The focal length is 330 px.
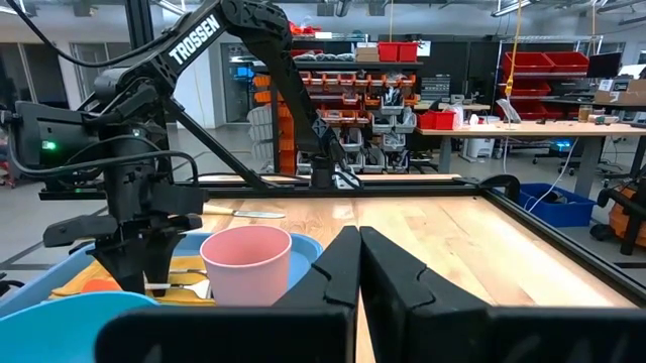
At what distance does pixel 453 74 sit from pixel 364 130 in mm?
2020

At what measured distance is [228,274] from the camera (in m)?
0.26

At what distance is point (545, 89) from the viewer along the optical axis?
3.54 m

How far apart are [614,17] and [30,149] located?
545.7 cm

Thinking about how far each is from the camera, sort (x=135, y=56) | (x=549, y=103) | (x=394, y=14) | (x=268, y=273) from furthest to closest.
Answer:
(x=394, y=14)
(x=549, y=103)
(x=135, y=56)
(x=268, y=273)

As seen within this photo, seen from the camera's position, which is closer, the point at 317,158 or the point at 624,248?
the point at 317,158

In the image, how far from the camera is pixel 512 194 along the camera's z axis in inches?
27.57

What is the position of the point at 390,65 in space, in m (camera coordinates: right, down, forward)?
(0.399, -0.720, 1.981)

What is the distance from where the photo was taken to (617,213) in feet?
6.57

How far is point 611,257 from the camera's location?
6.109 feet

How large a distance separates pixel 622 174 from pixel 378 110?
9.363 feet

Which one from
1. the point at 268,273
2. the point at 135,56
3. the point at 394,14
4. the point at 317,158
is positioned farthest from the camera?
the point at 394,14

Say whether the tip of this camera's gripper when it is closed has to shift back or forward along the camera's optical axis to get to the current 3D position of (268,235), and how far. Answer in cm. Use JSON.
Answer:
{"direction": "forward", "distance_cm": 20.3}

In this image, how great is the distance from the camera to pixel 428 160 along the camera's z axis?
2620 mm

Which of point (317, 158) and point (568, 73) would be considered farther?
point (568, 73)

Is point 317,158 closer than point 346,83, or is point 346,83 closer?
point 317,158

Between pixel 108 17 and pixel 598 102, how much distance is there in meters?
5.58

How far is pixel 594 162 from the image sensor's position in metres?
2.39

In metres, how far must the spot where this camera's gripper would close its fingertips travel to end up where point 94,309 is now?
0.26

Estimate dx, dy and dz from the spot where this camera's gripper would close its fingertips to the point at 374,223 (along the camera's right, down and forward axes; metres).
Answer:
(0.078, 0.052, 0.467)

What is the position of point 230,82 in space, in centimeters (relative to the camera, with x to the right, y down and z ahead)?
(-128.0, -138.1, 444.3)

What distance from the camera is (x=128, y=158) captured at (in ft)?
1.07

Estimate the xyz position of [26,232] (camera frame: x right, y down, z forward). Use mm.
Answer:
(-2089, 345, 2268)

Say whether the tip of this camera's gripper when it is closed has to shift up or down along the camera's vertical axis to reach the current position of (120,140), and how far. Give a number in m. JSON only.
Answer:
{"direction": "up", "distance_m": 0.063}

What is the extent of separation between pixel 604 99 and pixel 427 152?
69.83 inches

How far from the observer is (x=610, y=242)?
6.588 feet

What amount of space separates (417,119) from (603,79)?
258.1 cm
